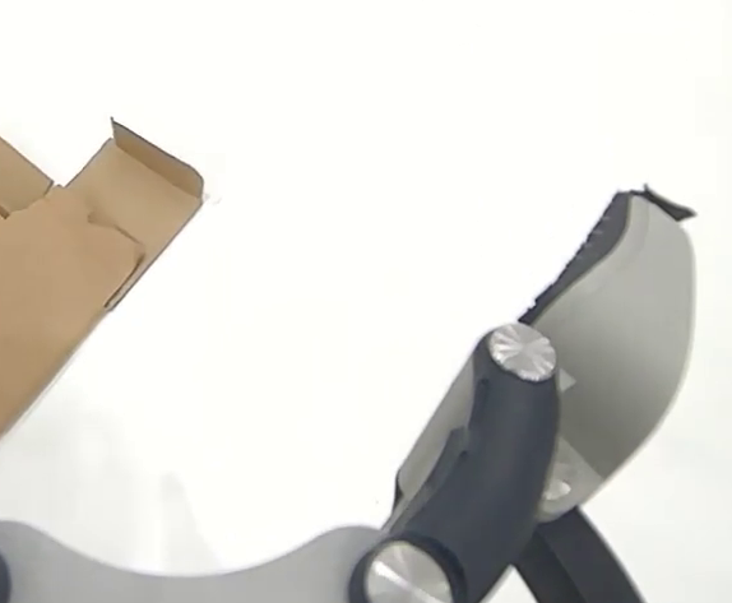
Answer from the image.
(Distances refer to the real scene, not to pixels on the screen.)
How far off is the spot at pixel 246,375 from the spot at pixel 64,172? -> 170 millimetres
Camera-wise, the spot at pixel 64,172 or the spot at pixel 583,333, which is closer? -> the spot at pixel 583,333
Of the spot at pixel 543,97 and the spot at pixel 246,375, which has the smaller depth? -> the spot at pixel 246,375
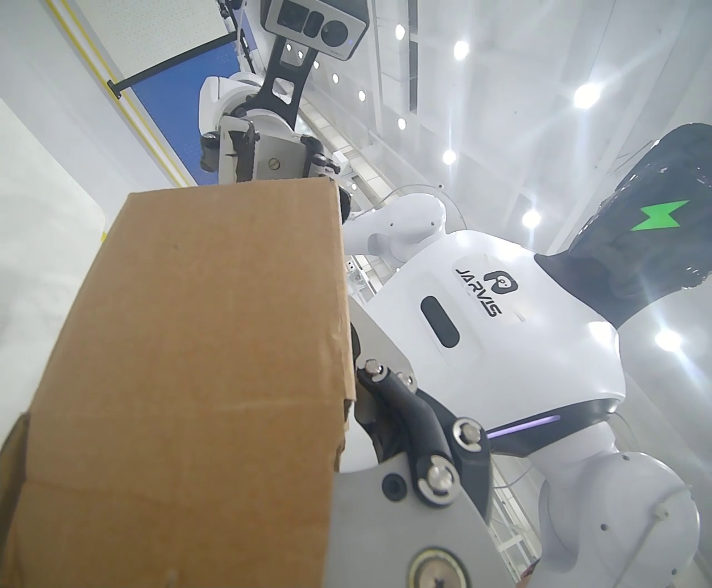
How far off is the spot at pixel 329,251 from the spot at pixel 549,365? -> 280 millimetres
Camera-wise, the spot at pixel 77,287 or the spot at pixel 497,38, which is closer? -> the spot at pixel 77,287
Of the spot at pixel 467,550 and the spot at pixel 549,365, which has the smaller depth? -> the spot at pixel 467,550
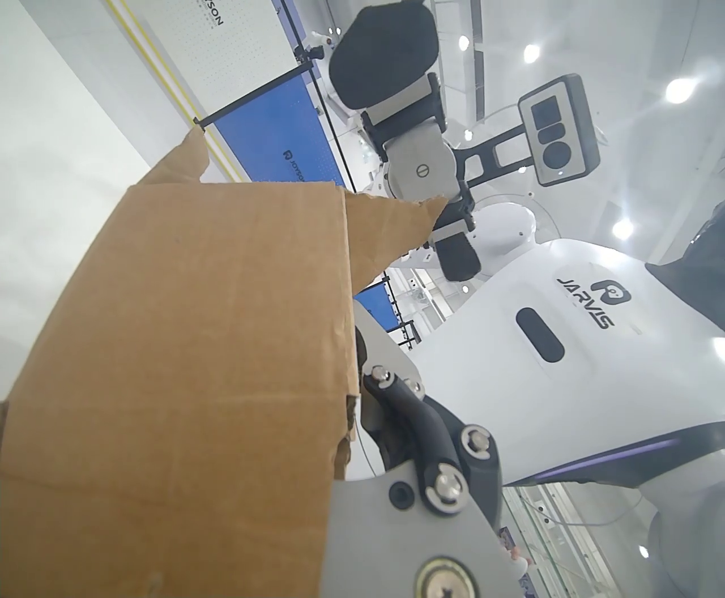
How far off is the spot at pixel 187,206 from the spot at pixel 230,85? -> 3049 millimetres
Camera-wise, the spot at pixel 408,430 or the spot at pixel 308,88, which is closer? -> the spot at pixel 408,430
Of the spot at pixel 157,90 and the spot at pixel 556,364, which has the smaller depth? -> the spot at pixel 556,364
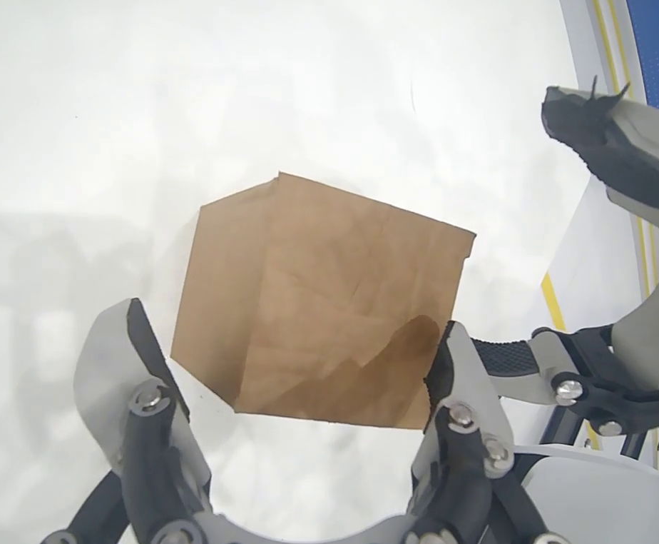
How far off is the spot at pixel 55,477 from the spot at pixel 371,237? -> 173 millimetres
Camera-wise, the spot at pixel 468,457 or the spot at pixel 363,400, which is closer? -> the spot at pixel 468,457
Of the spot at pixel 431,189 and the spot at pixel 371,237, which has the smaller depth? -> the spot at pixel 371,237
